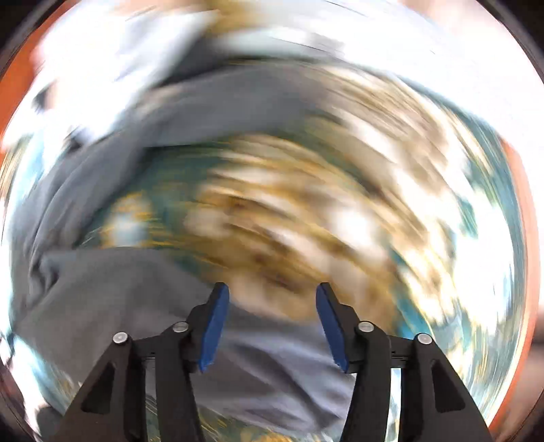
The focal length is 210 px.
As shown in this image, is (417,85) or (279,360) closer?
(279,360)

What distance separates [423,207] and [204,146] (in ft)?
0.861

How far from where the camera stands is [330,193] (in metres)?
0.194

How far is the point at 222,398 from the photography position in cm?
14.4

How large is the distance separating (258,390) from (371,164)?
0.259 metres

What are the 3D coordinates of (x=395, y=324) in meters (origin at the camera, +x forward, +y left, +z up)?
(0.171, -0.128, -0.094)

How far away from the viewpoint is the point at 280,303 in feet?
0.571

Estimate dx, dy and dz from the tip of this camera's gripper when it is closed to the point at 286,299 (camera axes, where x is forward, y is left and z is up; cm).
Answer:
(4.5, -1.2, -2.2)

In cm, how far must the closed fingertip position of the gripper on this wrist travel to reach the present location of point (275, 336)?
6.4

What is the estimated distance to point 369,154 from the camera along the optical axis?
208 mm

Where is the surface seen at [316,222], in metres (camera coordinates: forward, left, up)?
(0.187, -0.042, 0.010)

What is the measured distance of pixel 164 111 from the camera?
0.703 feet

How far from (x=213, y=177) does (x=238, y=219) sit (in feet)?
0.169

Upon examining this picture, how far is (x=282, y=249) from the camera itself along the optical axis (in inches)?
7.17

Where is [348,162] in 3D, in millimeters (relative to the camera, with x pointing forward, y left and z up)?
(204, -83, 76)

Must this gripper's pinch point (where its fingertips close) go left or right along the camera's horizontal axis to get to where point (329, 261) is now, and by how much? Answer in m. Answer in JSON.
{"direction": "right", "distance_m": 0.051}

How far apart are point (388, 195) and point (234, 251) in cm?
17.1

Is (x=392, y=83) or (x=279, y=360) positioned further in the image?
(x=392, y=83)

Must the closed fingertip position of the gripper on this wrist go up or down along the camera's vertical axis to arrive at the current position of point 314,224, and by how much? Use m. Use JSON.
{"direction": "up", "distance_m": 0.044}

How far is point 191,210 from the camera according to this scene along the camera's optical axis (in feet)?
0.629

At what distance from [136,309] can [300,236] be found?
0.590 ft

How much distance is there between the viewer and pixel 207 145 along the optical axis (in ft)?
0.683

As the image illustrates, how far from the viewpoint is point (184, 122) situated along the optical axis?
21.2 cm

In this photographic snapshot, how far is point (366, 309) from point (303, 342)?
6.8cm
